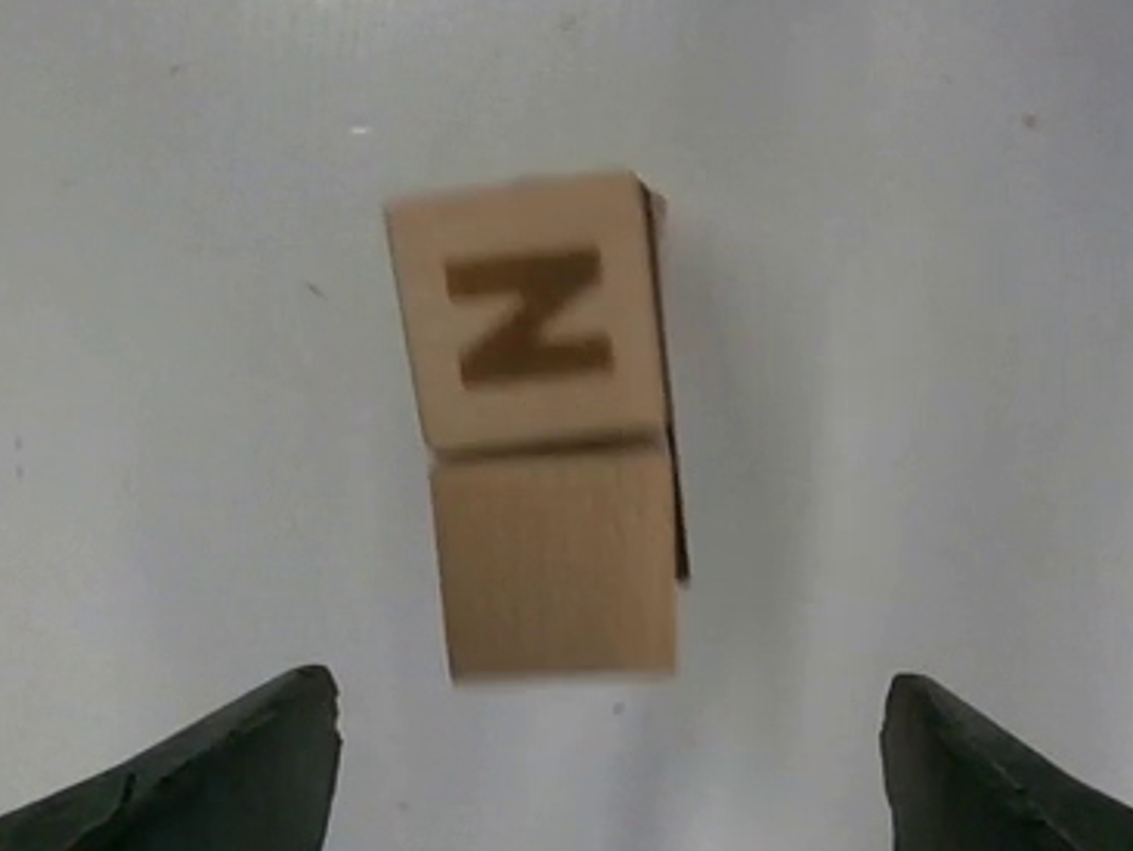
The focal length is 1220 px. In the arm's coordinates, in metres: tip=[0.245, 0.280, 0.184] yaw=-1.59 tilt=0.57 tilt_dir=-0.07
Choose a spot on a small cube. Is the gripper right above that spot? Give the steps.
Small cube: at (552, 539)
Spot straight below the gripper: (607, 671)
Error right in the image ≈ -0.006 m
Error up in the image ≈ 0.018 m
Image right, in the arm's axes = (cos(yaw), sin(yaw)) = (cos(-1.59), sin(-1.59)) = (-0.019, -1.000)
Image up, in the arm's axes = (-sin(yaw), cos(yaw)) = (1.000, -0.019)
Move = error right × image right + error up × image up = -0.006 × (-0.019, -1.000) + 0.018 × (1.000, -0.019) = (0.018, 0.006) m
New position = tip + move = (0.245, 0.280) + (0.018, 0.006) = (0.263, 0.286) m
Distance to move = √(0.018² + 0.006²) = 0.019 m
Lined up (within 0.02 m)? 0.019 < 0.02, so yes
